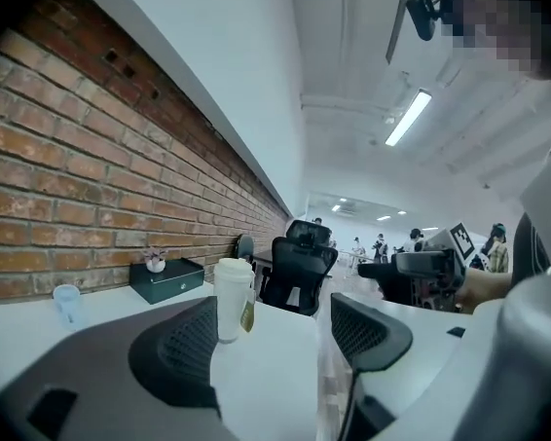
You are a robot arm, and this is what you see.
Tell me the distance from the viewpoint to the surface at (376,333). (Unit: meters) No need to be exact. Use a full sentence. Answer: In camera coordinates, the surface at (376,333) has a depth of 0.05 m.
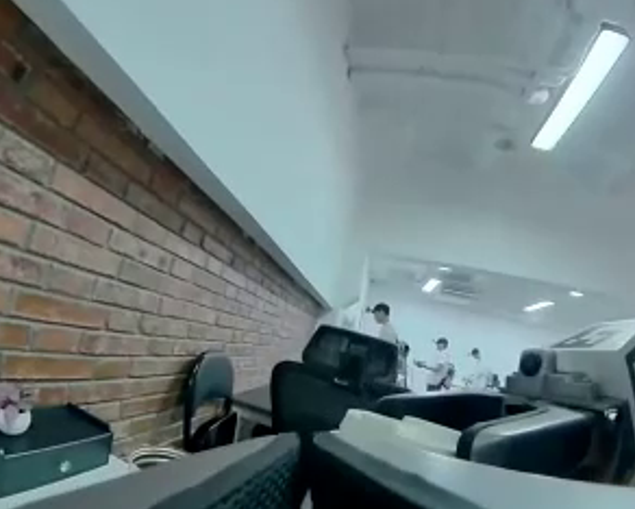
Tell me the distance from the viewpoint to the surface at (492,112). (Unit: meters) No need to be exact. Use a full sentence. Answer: In camera coordinates, the surface at (492,112) has a depth of 2.37 m.
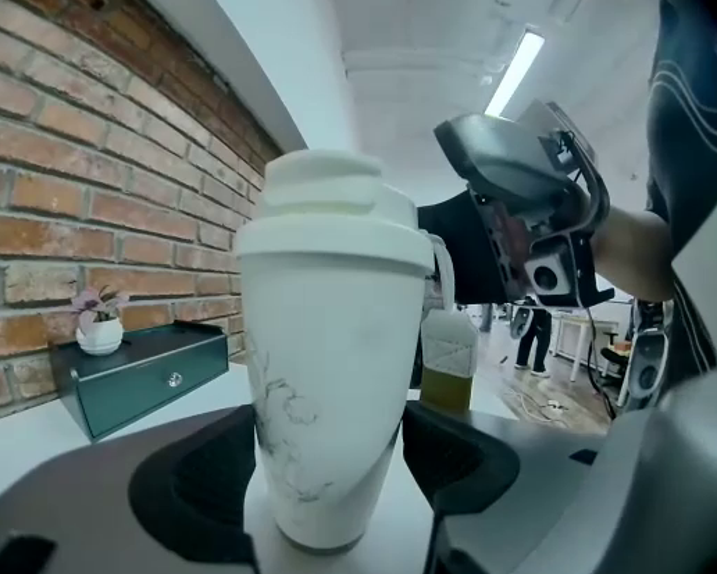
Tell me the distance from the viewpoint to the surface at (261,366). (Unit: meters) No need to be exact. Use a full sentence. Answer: In camera coordinates, the surface at (261,366) has a depth of 0.06 m.
